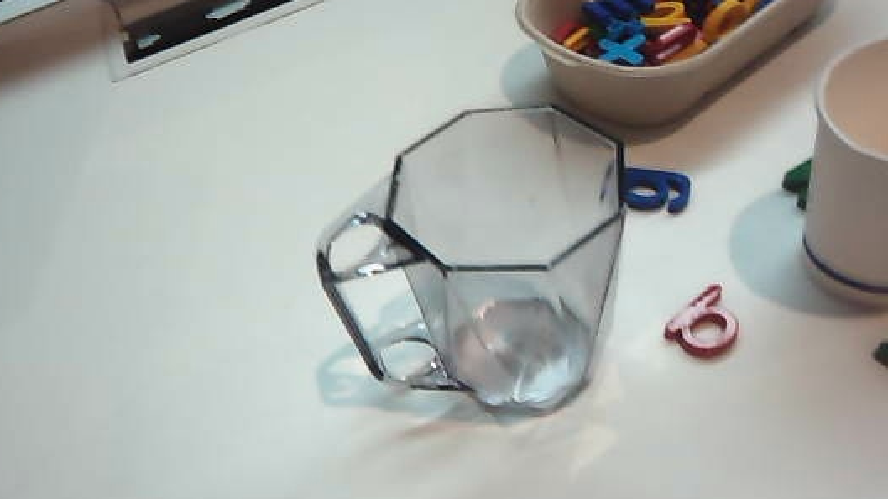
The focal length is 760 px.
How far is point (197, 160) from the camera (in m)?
0.463
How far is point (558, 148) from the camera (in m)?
0.275
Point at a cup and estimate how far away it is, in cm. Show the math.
Location: (491, 231)
Edges: (436, 389), (500, 109)
Size in pixels = sqrt((500 - 436)^2 + (389 - 109)^2) = 287 px
Actual size: about 11.1 cm
Distance = focal length * actual size / size in pixels = 760 * 11.1 / 287 = 29.4 cm
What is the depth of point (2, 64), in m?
0.593
